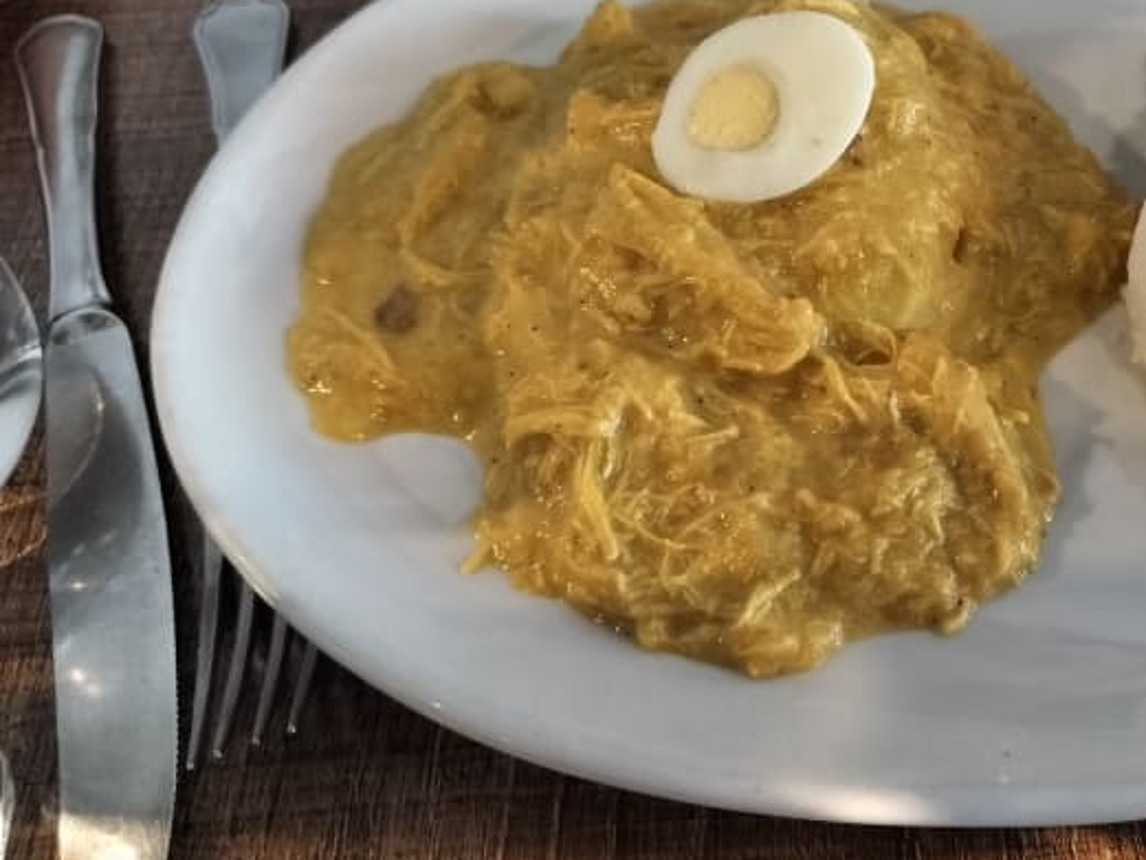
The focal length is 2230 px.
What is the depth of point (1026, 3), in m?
0.56
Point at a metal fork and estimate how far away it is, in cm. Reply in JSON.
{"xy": [232, 93], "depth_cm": 53.3}
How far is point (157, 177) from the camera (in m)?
0.52
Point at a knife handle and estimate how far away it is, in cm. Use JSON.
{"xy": [67, 150], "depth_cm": 51.8}
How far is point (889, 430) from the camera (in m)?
0.45
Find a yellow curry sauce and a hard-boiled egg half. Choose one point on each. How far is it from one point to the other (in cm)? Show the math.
Yellow curry sauce: at (724, 331), depth ≈ 45.8 cm
Hard-boiled egg half: at (764, 106), depth ≈ 47.9 cm
Gap across the image ≈ 4.9 cm
Depth gap = 47.9 - 45.8 = 2.1 cm
Total distance = √(gap across the image² + depth gap²) = √(4.9² + 2.1²) = 5.3 cm
